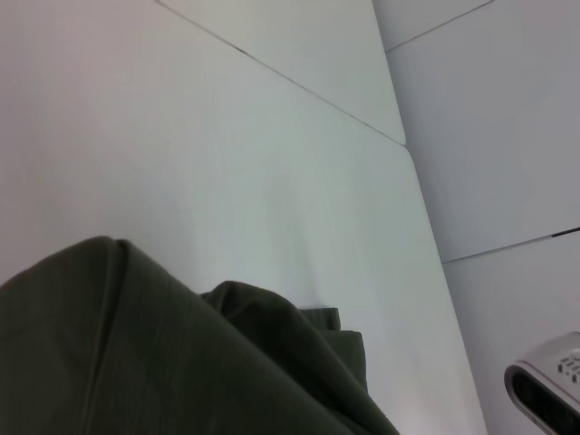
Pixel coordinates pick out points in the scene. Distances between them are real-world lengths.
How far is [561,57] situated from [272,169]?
1.851ft

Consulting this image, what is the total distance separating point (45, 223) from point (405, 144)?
74.7 centimetres

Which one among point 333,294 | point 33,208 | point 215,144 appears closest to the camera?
point 33,208

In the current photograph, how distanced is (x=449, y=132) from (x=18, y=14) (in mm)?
731

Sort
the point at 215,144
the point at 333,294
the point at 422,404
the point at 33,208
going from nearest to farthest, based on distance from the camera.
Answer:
1. the point at 33,208
2. the point at 215,144
3. the point at 333,294
4. the point at 422,404

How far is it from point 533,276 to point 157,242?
2.176ft

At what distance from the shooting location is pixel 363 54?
85.7 cm

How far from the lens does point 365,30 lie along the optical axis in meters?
0.90

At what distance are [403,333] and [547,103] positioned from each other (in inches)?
17.16

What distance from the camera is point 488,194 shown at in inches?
34.31

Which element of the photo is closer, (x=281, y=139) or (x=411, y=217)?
(x=281, y=139)

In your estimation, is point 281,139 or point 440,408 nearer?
point 281,139

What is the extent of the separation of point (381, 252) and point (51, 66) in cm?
45.0

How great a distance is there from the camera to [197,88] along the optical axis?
17.39 inches

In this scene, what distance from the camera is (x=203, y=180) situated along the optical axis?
0.41 metres

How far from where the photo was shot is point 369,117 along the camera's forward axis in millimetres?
791

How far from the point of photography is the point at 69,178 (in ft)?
1.01

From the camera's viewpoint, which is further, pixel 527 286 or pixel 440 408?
pixel 527 286

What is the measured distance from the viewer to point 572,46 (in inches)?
32.18

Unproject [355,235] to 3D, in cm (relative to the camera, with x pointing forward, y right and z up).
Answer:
(62.3, 8.1, -1.6)

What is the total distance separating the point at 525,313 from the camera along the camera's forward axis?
835mm

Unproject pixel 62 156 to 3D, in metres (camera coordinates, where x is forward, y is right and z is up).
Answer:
(0.310, -0.123, 0.036)

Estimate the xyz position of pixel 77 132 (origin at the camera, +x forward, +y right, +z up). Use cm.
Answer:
(32.4, -12.0, 5.1)
